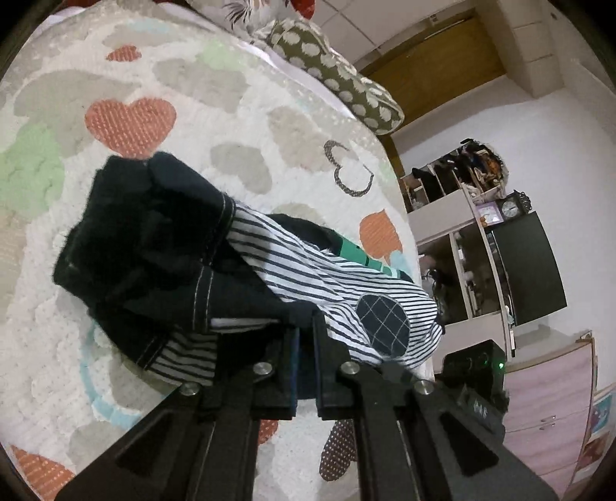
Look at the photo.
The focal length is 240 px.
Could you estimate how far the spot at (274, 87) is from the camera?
Approximately 31.0 centimeters.
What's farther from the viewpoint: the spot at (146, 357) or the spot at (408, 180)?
The spot at (408, 180).
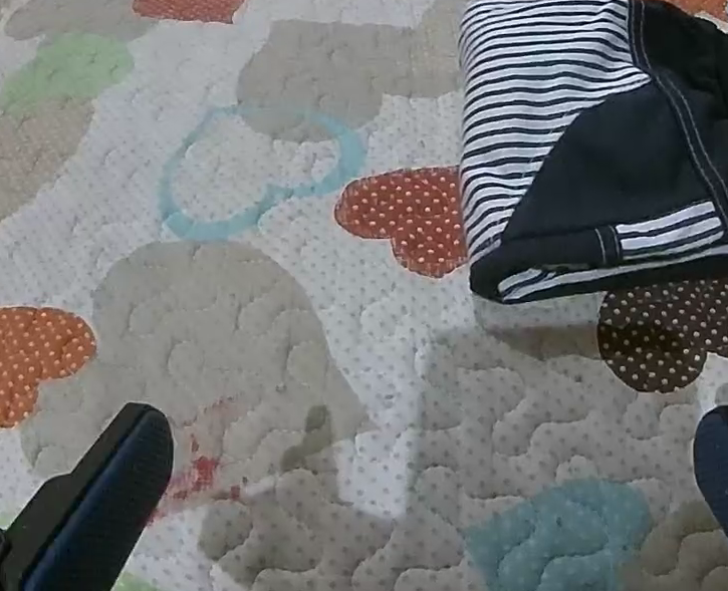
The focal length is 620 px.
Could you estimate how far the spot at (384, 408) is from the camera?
Approximately 21.0 centimeters.
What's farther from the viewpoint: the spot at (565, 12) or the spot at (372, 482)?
The spot at (565, 12).
